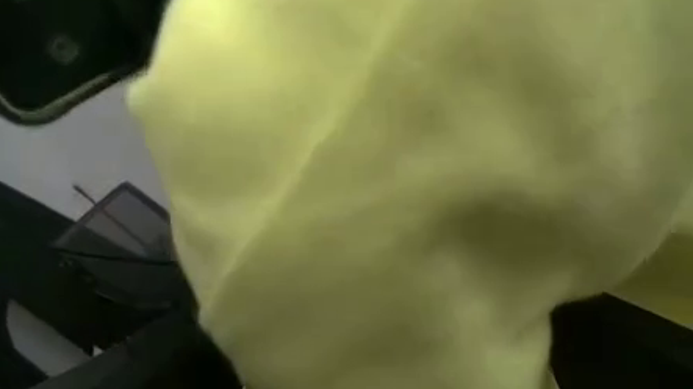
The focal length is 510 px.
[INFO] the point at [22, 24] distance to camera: 5.4 in.
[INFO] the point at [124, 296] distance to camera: 18.6 in.
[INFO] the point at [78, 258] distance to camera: 18.2 in.
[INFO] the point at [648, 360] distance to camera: 2.8 in.
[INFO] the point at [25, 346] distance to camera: 16.9 in.
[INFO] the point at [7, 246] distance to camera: 16.8 in.
